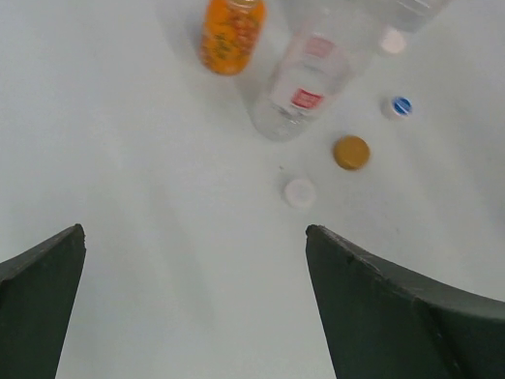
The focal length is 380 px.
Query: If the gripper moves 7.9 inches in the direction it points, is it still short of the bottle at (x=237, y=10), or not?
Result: Yes.
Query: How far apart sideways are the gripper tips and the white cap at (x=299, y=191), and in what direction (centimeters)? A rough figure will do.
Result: That's 11 centimeters right.
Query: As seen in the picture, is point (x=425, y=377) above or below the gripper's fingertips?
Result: Point (x=425, y=377) appears below the gripper's fingertips in the picture.
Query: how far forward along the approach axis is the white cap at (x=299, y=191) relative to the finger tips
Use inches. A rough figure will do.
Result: Approximately 7 inches.
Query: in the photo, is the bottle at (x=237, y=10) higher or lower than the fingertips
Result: In the photo, the bottle at (x=237, y=10) appears higher than the fingertips.
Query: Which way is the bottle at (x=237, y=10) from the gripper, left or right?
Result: Right, that's it.
